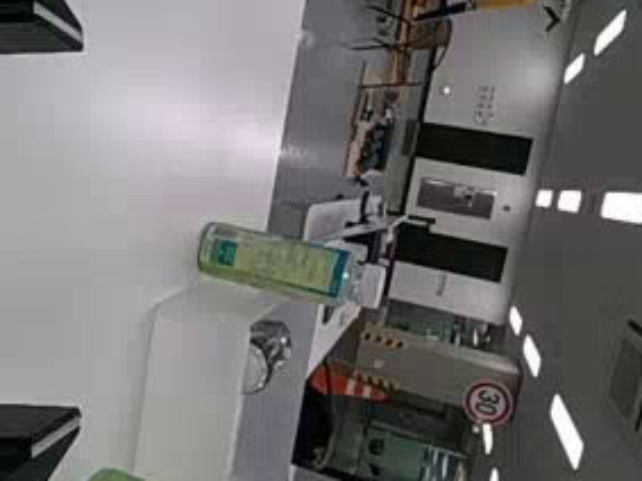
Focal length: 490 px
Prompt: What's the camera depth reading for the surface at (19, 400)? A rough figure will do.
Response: ~29 centimeters

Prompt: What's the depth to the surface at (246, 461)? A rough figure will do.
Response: ~70 centimeters

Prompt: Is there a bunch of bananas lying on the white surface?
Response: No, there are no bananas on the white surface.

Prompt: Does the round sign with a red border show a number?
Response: Yes, it shows 30.

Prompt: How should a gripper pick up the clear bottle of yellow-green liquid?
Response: Grip it gently but firmly around the middle of its body, and avoid squeezing it hard.

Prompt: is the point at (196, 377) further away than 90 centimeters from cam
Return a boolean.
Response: False

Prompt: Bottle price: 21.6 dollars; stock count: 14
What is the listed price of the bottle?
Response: 21.6 dollars

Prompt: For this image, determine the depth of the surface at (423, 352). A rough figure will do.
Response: ~761 centimeters

